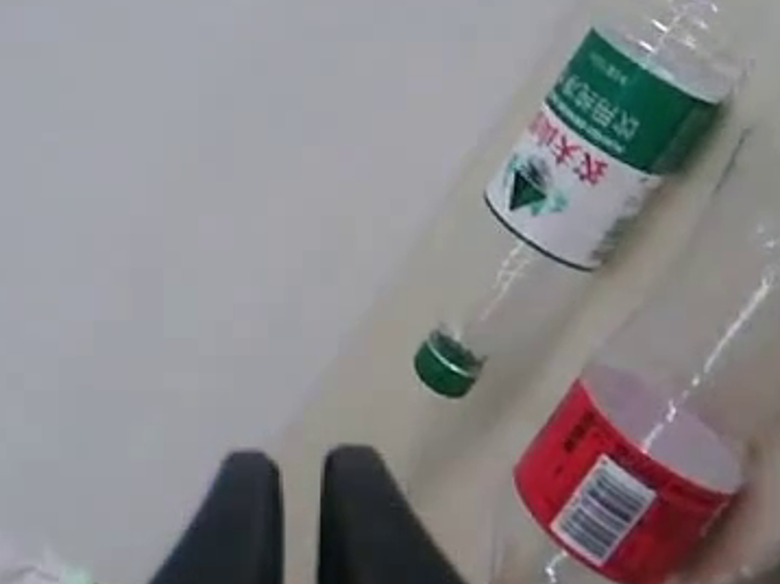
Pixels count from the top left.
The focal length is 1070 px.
Input: how far is the red-labelled bottle at pixel (650, 458) off the gripper centerline, left or right? Tell me briefly.
Output: Looks like 11.7 centimetres right.
Input: What distance along the pointing axis separates the jaws from the red-labelled bottle at pixel (650, 458)? Tell me briefly.
Output: Something like 20.2 centimetres.
Input: How far does the green-capped bottle at pixel (587, 166) sit to either side of the jaws? Tell me briefly.
Output: Best guess: 13.1 centimetres right.
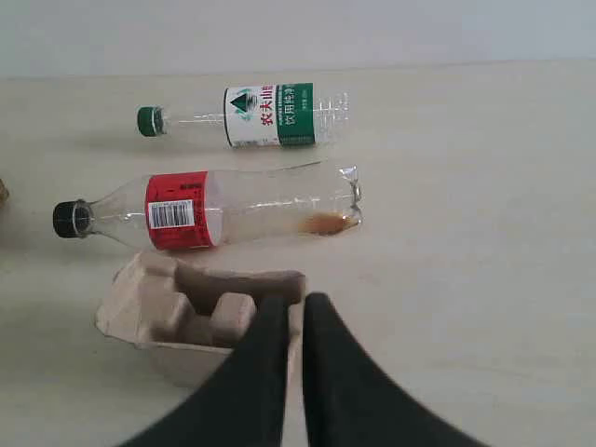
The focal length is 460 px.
Input: how far is the grey-beige moulded pulp tray at pixel (178, 318) off the gripper centerline, left or right? Tell me briefly.
Output: Looks like 7.1 centimetres left.
Input: What distance along the pointing axis separates the jaws from the grey-beige moulded pulp tray at pixel (178, 318)? Tell me briefly.
Output: Something like 14.2 centimetres.
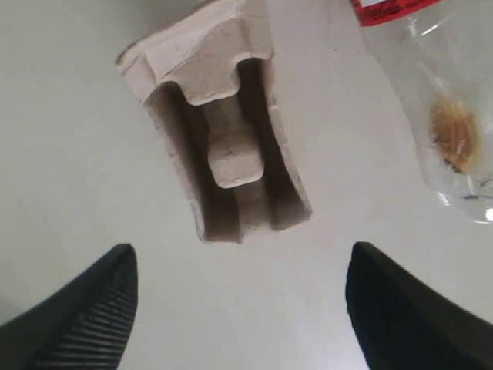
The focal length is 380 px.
Input: how far is the red-label bottle at pixel (450, 116) off the gripper centerline, left or right? Tell me briefly.
Output: Looks like 12.7 centimetres right.
Input: What distance along the pointing axis separates the jaws from the red-label bottle at pixel (450, 116)? Tell me briefly.
Output: Something like 12.8 centimetres.
